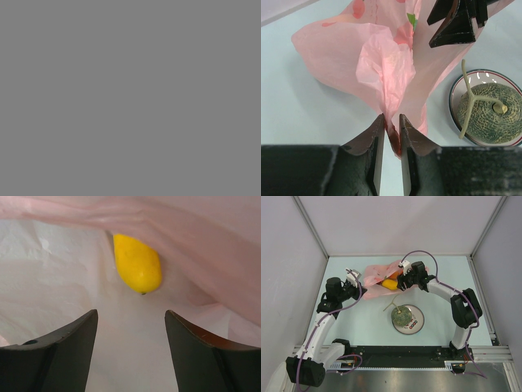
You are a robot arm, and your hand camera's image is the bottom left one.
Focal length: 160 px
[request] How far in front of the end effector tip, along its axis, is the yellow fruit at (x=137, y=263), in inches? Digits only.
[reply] 3.4
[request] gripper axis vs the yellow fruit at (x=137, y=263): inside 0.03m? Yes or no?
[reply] yes
